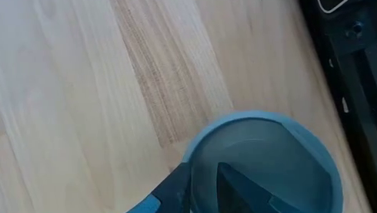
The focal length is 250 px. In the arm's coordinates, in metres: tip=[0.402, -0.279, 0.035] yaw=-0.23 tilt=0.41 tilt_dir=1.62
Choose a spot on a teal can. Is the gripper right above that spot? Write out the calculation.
Teal can: pixel (277, 173)
Going straight down, the gripper lands at: (203, 167)
Offset right in the picture ≈ 0.039 m
Offset up in the picture ≈ -0.004 m
Picture right, in the arm's axes = (cos(yaw), sin(yaw)) = (cos(-0.23), sin(-0.23)) = (0.974, -0.228)
Picture up, in the arm's axes = (-sin(yaw), cos(yaw)) = (0.228, 0.974)
Move = offset right · picture right + offset up · picture up = 0.039 · (0.974, -0.228) + (-0.004) · (0.228, 0.974) = (0.037, -0.013) m
Goal = tip + move = (0.402, -0.279) + (0.037, -0.013) = (0.439, -0.292) m
Length of the move = √(0.037² + (-0.013)²) = 0.039 m
Lined up (within 0.02 m)? 0.039 ≥ 0.02, so no
